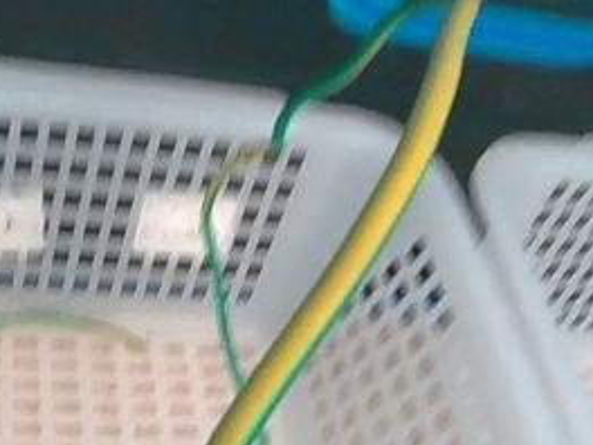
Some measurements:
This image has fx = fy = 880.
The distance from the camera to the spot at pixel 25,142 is 306 mm.
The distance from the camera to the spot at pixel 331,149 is 345 mm.
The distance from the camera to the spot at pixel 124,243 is 347 mm.
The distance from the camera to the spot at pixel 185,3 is 298 mm.
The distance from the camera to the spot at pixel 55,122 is 304 mm.
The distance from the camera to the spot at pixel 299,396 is 369 mm.
